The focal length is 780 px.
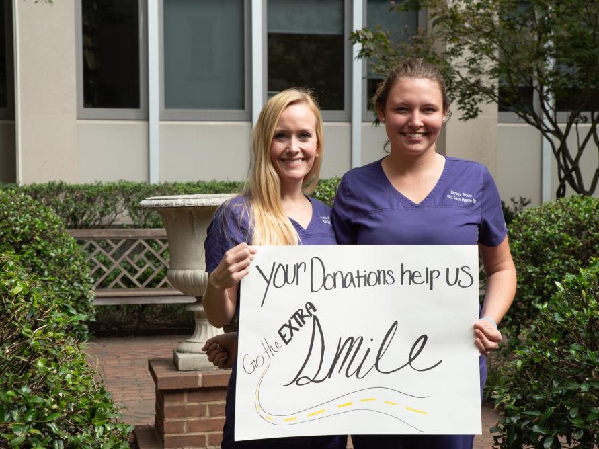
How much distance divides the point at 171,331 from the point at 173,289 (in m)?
0.54

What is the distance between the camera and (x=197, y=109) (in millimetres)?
11554

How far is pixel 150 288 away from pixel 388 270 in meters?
6.57

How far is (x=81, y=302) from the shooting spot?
5.48 metres

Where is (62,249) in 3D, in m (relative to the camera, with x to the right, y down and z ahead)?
(-1.66, 0.18, 5.43)

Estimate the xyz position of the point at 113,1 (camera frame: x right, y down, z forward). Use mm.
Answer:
(-2657, -3201, 11108)

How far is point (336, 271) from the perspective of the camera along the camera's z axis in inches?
94.5

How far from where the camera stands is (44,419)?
2.14 m

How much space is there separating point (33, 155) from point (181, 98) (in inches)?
91.4

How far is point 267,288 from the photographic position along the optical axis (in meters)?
2.36

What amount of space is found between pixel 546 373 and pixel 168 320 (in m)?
6.85

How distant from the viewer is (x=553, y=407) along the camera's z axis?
2411mm

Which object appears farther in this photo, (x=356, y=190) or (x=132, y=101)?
(x=132, y=101)

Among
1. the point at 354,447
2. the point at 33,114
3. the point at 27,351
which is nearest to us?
the point at 27,351

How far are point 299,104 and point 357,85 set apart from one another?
31.5 ft

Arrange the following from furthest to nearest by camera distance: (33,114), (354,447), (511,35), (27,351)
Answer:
(33,114) > (511,35) > (354,447) > (27,351)

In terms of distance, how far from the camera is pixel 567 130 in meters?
9.34

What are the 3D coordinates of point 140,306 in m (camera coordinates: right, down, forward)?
(-1.82, 0.94, 8.90)

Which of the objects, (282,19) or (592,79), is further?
(282,19)

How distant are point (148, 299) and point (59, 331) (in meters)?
5.97

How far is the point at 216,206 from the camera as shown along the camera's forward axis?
4840 mm

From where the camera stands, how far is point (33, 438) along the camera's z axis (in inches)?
82.9

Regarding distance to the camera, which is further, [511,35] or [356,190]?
[511,35]
